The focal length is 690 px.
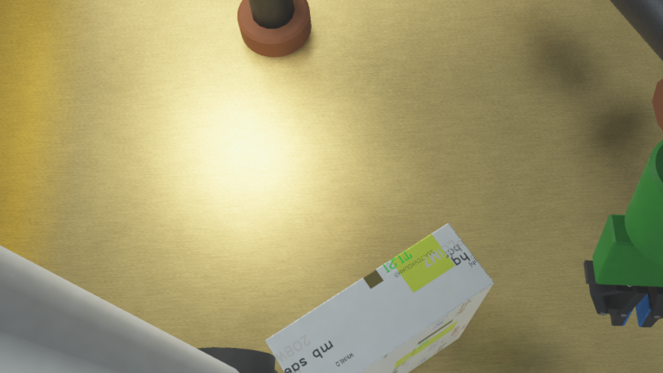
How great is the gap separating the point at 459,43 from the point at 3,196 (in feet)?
1.827

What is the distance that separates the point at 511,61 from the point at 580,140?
0.126 metres

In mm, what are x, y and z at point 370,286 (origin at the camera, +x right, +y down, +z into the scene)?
(28, 73, 508)

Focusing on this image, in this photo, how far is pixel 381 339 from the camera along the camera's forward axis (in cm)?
49.2

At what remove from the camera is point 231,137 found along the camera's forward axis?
79.7 centimetres

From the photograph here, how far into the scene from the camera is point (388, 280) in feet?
1.670

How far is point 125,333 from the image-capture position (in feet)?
1.170

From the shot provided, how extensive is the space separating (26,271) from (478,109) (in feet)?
1.986

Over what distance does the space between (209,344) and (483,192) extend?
0.333 m

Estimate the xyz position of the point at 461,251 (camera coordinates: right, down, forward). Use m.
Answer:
(0.096, 0.049, 0.515)

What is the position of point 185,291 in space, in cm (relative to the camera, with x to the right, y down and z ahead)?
(-15.3, 11.0, 72.7)

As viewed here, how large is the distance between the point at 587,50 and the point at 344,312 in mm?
503

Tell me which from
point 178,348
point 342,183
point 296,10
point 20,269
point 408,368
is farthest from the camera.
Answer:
point 296,10

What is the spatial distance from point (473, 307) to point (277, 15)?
413 mm

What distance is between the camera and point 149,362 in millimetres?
379

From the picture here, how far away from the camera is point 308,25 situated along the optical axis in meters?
0.824

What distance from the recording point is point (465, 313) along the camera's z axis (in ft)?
1.826

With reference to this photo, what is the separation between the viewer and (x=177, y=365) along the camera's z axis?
0.416 metres

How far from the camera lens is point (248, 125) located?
0.802m

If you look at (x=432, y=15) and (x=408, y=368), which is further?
(x=432, y=15)

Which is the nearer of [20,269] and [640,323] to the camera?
[20,269]

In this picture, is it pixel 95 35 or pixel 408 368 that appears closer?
pixel 408 368

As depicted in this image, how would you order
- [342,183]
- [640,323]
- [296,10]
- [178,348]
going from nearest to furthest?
[178,348] < [640,323] < [342,183] < [296,10]
